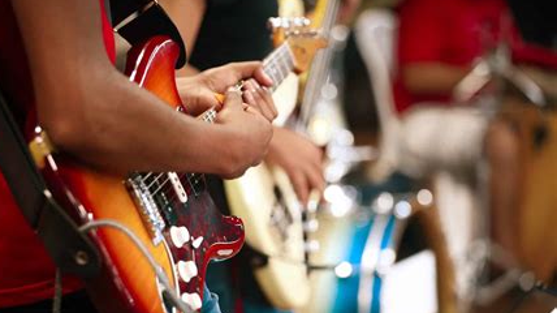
Prompt: Figure out the length of the guitar bridge at (146,208). Give it in meters. Tell me briefly.
Response: 0.08 m.

Prompt: From where the camera stands, is the guitar bridge at (146,208) or the guitar string at (277,77) closer? Tell me briefly.
Response: The closer one is the guitar bridge.

Prompt: How far does the sunburst electric guitar at (152,223) sit from the guitar cable at (185,309) (meters)? Tell me briefly.
Response: Roughly 0.11 m in a straight line.

